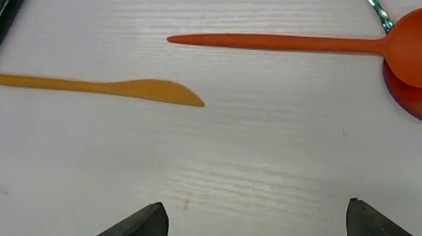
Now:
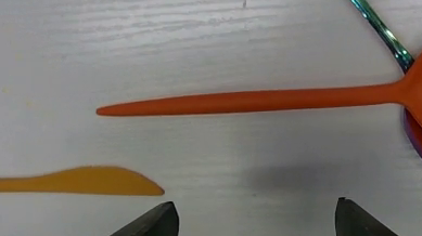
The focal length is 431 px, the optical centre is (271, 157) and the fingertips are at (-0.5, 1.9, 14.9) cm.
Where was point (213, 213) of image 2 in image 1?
[240, 125]
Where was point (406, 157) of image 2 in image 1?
[381, 94]
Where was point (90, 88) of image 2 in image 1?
[165, 21]
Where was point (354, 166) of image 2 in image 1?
[345, 98]
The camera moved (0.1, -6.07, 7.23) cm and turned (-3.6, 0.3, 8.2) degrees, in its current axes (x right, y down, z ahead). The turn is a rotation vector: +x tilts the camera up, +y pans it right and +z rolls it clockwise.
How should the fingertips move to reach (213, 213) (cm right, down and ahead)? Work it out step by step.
In image 1: (240, 125)
Lens distortion: small
With the camera's turn undone = (240, 125) rotated by (3.6, -0.3, -8.2) degrees = (231, 103)
Parallax in y = 103 − 213 = -110 px
Pixels from centre = 103 − 157 = -54 px
Depth = (focal length × move down − pixels from centre × move ahead) ÷ parallax = (431 × (-6.07) − (-54) × 7.23) ÷ (-110) = (-2616.17 − (-390.42)) ÷ (-110) = -2225.75 ÷ (-110) = 20.2 cm
Right of the camera = (x − centre x) × depth ÷ focal length = (213 − 271) × 20.2 ÷ 431 = -2.7 cm
Down from the camera = (y − centre y) × depth ÷ focal length = (213 − 157) × 20.2 ÷ 431 = 2.6 cm
From the fingertips = (right, down, depth) − fingertips = (-2.7, 2.6, 20.2) − (-0.5, 1.9, 14.9) = (-2.2, 0.7, 5.3) cm
Between the fingers? no
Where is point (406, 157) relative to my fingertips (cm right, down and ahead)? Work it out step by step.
In image 1: (381, 94)
Lens distortion: small
With the camera's turn undone = (381, 94) rotated by (3.6, -0.3, -8.2) degrees = (368, 51)
Parallax in y = 51 − 157 = -106 px
Pixels from centre = 51 − 157 = -106 px
Depth = (focal length × move down − pixels from centre × move ahead) ÷ parallax = (431 × (-6.07) − (-106) × 7.23) ÷ (-106) = (-2616.17 − (-766.38)) ÷ (-106) = -1849.79 ÷ (-106) = 17.5 cm
Right of the camera = (x − centre x) × depth ÷ focal length = (406 − 271) × 17.5 ÷ 431 = 5.5 cm
Down from the camera = (y − centre y) × depth ÷ focal length = (157 − 157) × 17.5 ÷ 431 = 0.0 cm
From the fingertips = (right, down, depth) − fingertips = (5.5, 0.0, 17.5) − (-0.5, 1.9, 14.9) = (6.0, -1.9, 2.6) cm
Between the fingers? no
